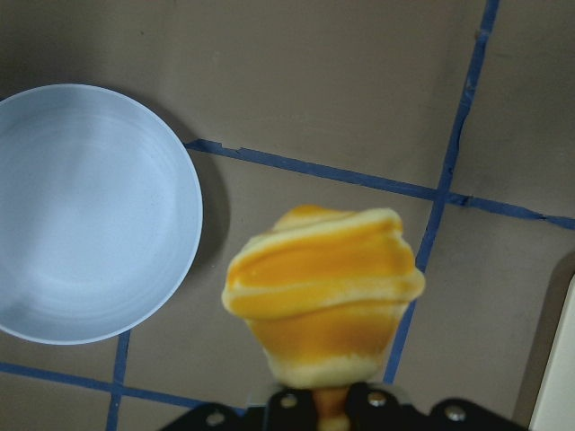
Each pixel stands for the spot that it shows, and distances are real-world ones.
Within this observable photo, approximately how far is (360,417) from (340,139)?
26.3 centimetres

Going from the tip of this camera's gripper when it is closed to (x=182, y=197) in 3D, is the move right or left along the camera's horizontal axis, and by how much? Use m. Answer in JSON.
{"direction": "left", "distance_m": 0.102}

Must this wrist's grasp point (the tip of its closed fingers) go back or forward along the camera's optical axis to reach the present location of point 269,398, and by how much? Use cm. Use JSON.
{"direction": "back", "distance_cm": 4.6}

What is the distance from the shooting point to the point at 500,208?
35.7cm

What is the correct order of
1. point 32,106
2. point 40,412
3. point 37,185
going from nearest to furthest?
point 32,106, point 37,185, point 40,412

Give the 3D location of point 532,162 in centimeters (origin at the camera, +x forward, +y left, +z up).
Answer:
(35.0, -20.2, 4.2)

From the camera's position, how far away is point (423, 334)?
37.9cm

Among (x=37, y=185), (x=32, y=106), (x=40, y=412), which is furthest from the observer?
(x=40, y=412)

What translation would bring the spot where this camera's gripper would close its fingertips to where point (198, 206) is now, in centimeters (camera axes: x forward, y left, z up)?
(18.0, 8.8, 6.5)

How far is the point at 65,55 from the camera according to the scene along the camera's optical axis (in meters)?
0.33

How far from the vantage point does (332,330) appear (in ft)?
0.35

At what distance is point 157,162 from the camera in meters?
0.34

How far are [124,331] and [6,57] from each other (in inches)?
9.96

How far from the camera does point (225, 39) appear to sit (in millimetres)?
332

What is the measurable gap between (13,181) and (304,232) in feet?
1.11

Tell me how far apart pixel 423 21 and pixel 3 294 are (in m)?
0.42

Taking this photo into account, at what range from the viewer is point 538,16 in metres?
0.33

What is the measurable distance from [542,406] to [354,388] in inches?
14.39

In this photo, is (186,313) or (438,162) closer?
(438,162)

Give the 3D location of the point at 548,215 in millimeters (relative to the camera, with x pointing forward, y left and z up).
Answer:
(359, -221, -3)

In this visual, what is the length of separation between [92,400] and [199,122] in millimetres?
281

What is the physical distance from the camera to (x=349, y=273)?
109 mm

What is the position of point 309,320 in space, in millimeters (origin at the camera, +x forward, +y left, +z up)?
(108, -4, -28)

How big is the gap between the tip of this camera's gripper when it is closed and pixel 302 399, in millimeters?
44

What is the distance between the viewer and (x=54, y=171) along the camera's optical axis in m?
0.35

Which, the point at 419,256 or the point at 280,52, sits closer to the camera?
the point at 280,52

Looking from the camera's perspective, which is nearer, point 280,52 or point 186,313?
point 280,52
